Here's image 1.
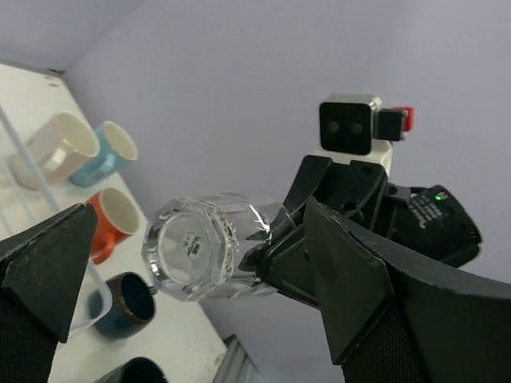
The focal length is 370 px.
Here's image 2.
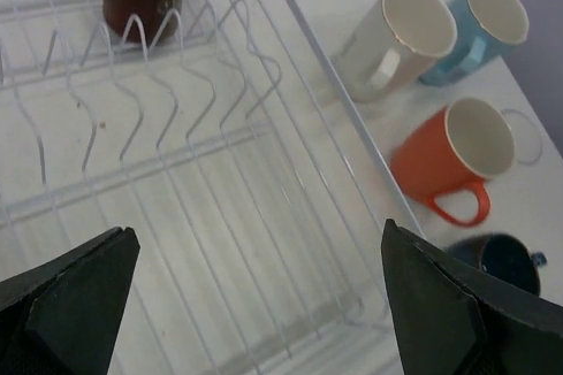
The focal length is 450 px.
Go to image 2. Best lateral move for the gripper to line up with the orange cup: right.
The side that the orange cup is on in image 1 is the left.
